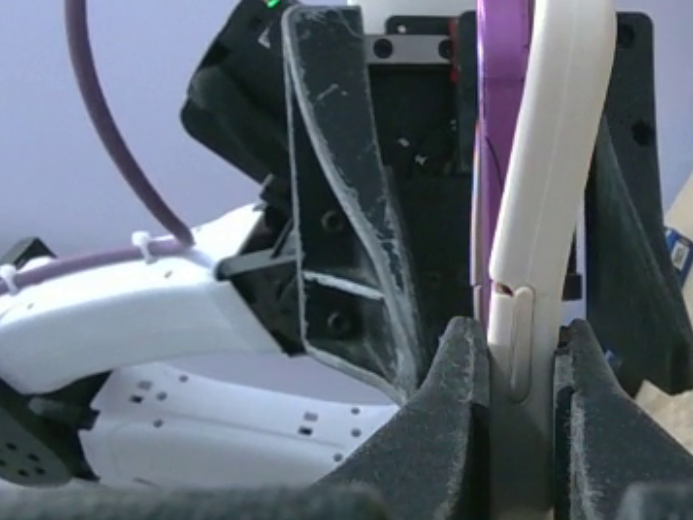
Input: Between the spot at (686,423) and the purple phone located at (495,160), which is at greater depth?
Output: spot at (686,423)
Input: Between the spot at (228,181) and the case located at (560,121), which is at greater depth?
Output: spot at (228,181)
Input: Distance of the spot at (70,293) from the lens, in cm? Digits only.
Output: 46.8
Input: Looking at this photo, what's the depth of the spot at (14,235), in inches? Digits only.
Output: 30.7
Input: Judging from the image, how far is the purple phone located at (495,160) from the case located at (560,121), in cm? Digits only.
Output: 1.5
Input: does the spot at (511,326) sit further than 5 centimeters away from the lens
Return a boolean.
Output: true
